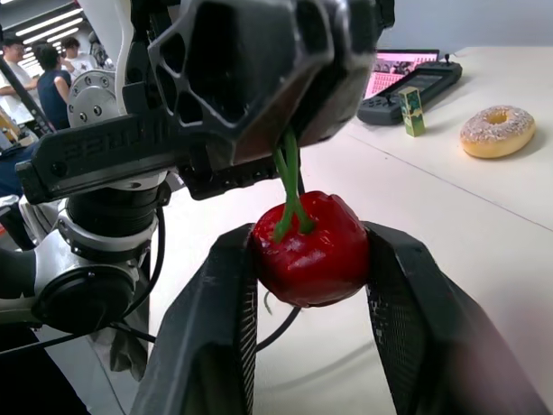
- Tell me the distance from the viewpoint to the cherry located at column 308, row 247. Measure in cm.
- About 7.9 cm.
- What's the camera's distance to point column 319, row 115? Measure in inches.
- The camera is 2.5 in from point column 319, row 115.
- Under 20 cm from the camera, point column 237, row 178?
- yes
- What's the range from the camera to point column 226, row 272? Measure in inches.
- 2.7 in from the camera.
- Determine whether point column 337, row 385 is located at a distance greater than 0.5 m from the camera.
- no
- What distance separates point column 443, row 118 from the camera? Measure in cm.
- Around 54.3 cm.
